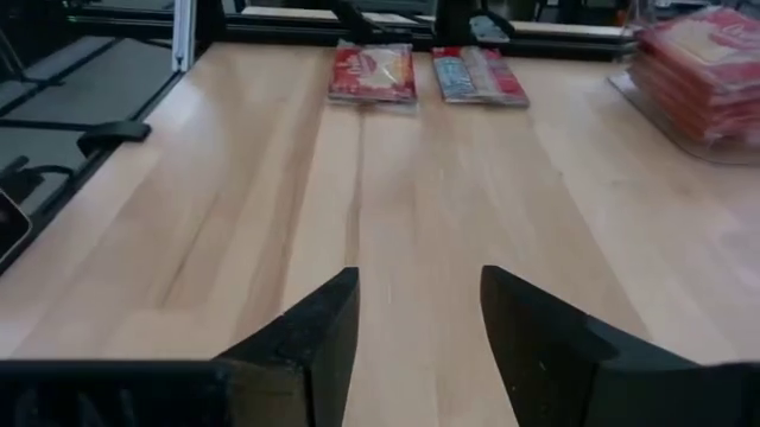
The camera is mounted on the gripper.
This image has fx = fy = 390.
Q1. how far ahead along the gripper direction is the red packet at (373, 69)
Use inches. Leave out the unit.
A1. 16.5

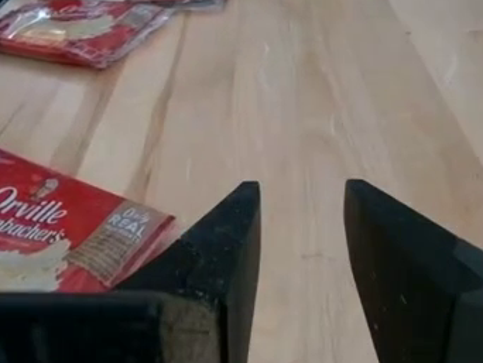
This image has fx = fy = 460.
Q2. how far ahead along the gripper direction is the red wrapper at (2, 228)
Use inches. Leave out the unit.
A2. 3.9

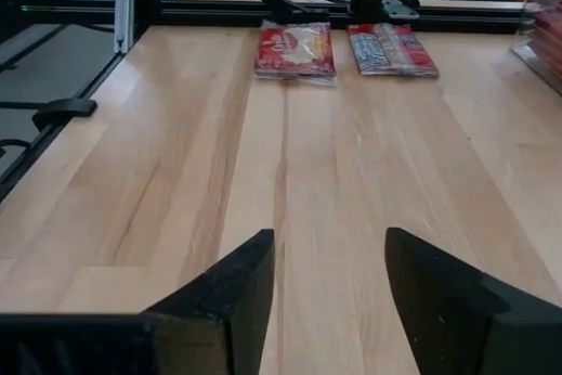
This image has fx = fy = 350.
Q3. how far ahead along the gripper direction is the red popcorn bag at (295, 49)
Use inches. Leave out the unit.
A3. 16.3

